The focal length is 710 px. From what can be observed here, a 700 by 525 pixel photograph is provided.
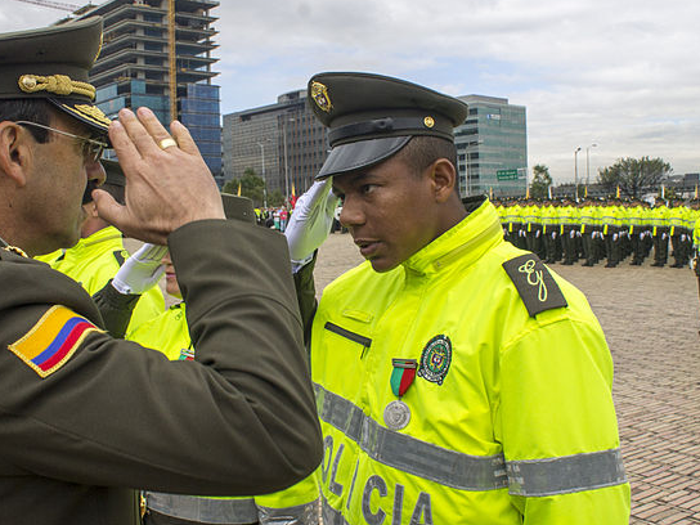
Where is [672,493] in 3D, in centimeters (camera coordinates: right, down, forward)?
(237, 170, 529)

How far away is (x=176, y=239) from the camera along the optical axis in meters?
1.24

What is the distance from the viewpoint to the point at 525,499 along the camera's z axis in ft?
6.16

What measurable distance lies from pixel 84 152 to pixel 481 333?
1140 mm

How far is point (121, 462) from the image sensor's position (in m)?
1.05

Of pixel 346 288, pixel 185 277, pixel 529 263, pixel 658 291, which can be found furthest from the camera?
pixel 658 291

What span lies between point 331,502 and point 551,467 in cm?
81

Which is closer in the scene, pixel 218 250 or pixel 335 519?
pixel 218 250

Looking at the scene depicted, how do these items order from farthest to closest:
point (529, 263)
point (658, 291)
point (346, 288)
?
point (658, 291) > point (346, 288) > point (529, 263)

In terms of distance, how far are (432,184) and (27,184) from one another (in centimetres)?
133

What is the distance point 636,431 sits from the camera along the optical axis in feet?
21.8

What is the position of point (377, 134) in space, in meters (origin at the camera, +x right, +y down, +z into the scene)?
(0.09, -0.42, 2.33)

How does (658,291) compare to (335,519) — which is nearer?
(335,519)

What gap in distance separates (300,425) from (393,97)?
1.48m

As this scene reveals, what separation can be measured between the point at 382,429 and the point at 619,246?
2322cm

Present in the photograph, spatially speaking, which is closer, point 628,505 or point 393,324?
point 628,505

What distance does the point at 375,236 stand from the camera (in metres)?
2.29

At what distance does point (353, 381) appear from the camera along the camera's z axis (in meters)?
2.33

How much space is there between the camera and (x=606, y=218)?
2296cm

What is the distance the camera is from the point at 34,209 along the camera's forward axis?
4.59 feet

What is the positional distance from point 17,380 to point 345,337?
4.92 ft

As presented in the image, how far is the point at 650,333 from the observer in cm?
1145

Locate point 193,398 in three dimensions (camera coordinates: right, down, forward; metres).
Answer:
(-0.23, 0.20, 1.05)
